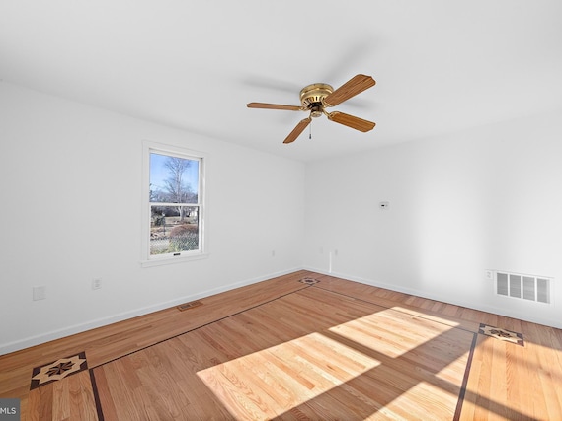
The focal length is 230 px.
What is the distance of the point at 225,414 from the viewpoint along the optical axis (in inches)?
58.9

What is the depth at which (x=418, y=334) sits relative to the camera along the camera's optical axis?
261 centimetres

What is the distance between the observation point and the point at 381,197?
13.9 ft

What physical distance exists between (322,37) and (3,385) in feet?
11.1

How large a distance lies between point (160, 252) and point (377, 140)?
3.68 m

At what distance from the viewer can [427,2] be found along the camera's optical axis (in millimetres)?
1370

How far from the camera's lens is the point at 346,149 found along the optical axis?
431cm

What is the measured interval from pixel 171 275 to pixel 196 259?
1.34 ft

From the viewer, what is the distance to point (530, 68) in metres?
2.02

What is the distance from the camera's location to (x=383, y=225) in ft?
13.8

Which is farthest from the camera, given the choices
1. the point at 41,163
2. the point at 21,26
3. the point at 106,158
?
the point at 106,158

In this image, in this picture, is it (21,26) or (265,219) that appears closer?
(21,26)

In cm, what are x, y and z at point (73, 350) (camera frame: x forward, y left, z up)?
(206, 193, -130)

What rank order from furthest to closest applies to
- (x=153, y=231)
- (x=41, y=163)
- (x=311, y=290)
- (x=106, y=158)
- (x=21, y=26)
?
(x=311, y=290) → (x=153, y=231) → (x=106, y=158) → (x=41, y=163) → (x=21, y=26)

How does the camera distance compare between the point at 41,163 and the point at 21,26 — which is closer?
the point at 21,26

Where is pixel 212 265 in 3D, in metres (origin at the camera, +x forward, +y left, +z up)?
(3.66, 1.09, -0.88)

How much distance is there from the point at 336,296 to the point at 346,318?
782 mm

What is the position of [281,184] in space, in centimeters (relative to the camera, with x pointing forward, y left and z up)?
(486, 2, 53)

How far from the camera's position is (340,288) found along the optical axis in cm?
411

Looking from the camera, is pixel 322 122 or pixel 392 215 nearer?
pixel 322 122

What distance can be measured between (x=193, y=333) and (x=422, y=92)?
3.37 meters

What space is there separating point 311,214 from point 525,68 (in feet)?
12.2

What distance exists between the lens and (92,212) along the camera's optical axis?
2.48 m
